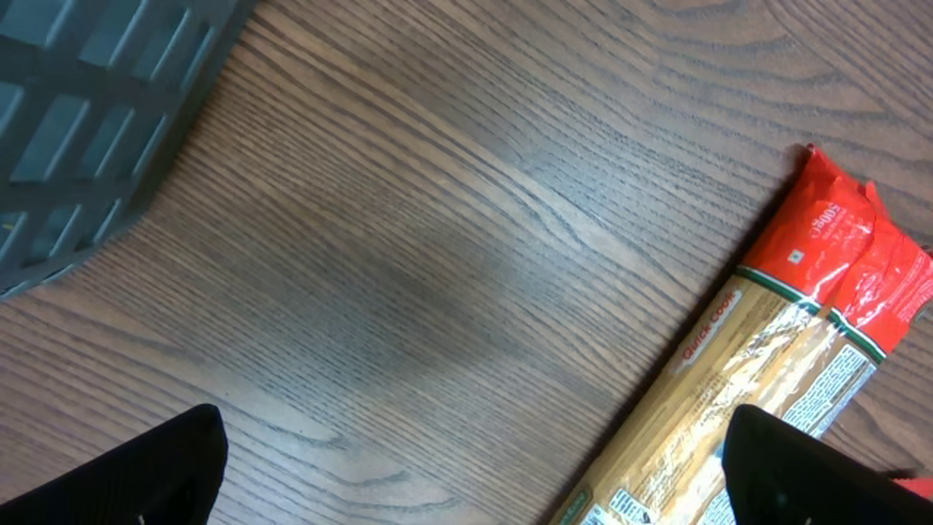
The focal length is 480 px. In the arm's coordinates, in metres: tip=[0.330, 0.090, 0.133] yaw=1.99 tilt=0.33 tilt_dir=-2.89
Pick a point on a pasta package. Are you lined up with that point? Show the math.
Pasta package: pixel (795, 334)
Where the gripper would land: (450, 293)
Offset right in the image ≈ 0.159 m
Offset up in the image ≈ -0.014 m
Image right, in the arm's axes = (cos(yaw), sin(yaw)) = (cos(1.99), sin(1.99)) = (-0.407, 0.913)
Image up, in the arm's axes = (-sin(yaw), cos(yaw)) = (-0.913, -0.407)
Move = offset right × image right + offset up × image up = 0.159 × (-0.407, 0.913) + (-0.014) × (-0.913, -0.407) = (-0.052, 0.151) m
Target = tip + move = (0.330, 0.090) + (-0.052, 0.151) = (0.278, 0.241) m
Distance to move = √((-0.052)² + 0.151²) = 0.160 m
Lined up (within 0.02 m)? 0.160 ≥ 0.02, so no
